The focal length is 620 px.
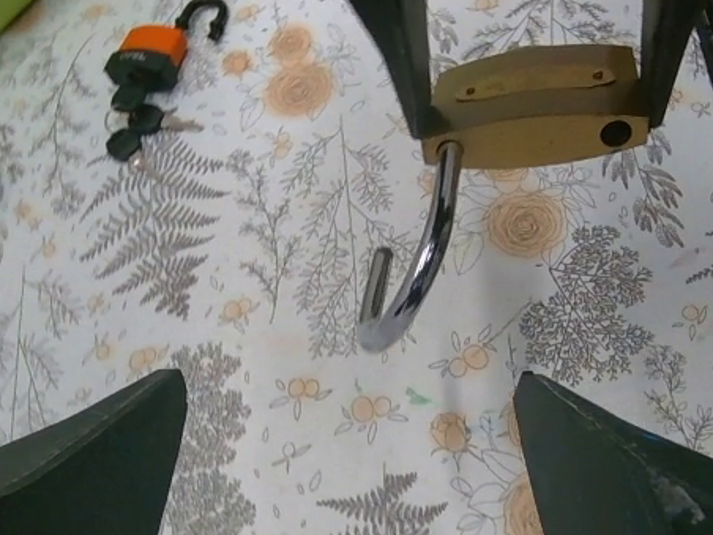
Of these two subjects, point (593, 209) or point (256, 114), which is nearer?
point (593, 209)

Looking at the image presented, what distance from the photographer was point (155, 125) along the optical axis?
41.0 cm

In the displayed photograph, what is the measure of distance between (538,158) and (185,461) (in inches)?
8.91

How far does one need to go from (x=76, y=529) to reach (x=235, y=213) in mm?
290

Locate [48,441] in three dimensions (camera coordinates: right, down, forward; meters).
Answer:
(-0.049, 0.028, 0.097)

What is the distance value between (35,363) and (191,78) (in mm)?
212

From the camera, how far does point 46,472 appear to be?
8.4cm

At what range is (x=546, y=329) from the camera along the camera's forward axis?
0.979 ft

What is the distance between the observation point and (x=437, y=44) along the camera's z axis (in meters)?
0.394

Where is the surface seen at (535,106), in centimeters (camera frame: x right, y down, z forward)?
(5.4, -4.8, 18.8)

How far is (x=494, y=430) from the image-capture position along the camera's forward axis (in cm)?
28.2

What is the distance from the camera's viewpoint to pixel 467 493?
272 mm

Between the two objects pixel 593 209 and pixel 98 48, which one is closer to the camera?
pixel 593 209

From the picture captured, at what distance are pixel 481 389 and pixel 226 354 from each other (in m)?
0.136

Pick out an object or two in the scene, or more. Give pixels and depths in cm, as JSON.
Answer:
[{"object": "orange padlock", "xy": [145, 63], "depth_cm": 41.1}]

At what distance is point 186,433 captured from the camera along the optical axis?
31.5 centimetres

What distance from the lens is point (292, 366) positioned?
319mm

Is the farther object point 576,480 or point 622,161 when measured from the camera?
point 622,161
